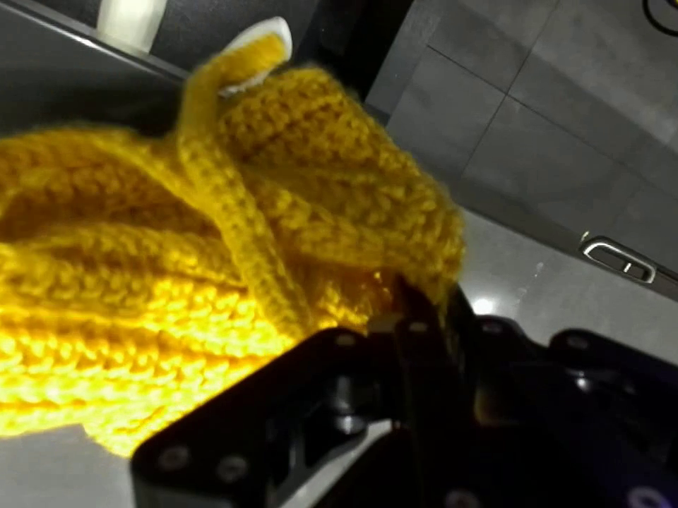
Of the two, the spot at [126, 50] and the spot at [412, 198], the farther is the spot at [126, 50].
The camera depth at the spot at [22, 117] is 18 centimeters.
Along the camera's viewing axis, the spot at [635, 297] is 33 centimeters out.
Compared with the spot at [415, 264], the spot at [582, 136] is farther from the lens by 133 centimeters.
In this image, the depth of the spot at [659, 137] is roughly 158 centimeters.
The real-world distance between the spot at [22, 117] and the spot at [415, 264] is approximately 15 centimeters.
Between the spot at [635, 297] and the spot at [659, 137], the distance is 153 centimeters.
